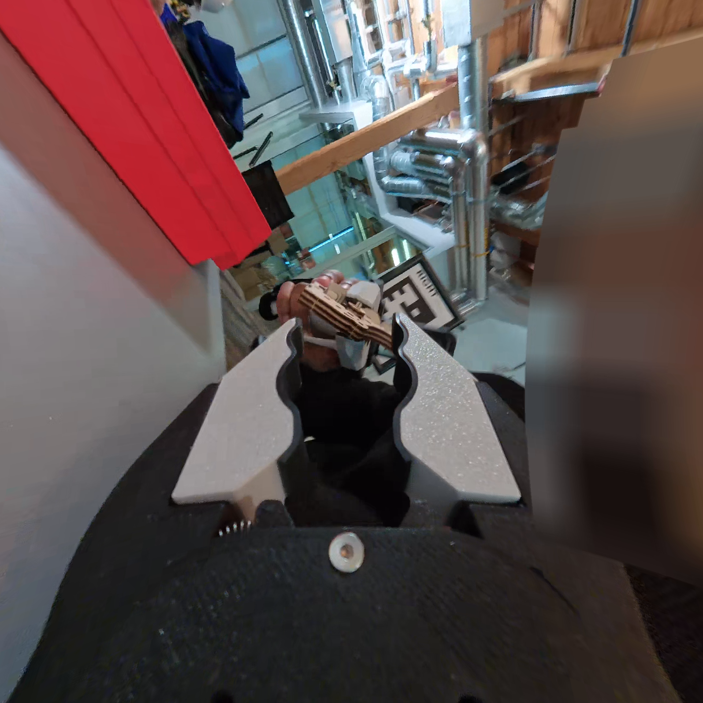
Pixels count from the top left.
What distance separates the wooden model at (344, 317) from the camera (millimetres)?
The wooden model at (344, 317) sits about 157 millimetres away.
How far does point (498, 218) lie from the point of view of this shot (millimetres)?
Looks like 2637 millimetres.
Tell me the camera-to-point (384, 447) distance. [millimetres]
The depth is 342 millimetres.
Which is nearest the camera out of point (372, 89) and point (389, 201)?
Point (372, 89) is nearer the lens.
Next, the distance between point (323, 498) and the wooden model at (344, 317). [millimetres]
Roughly 195 millimetres.
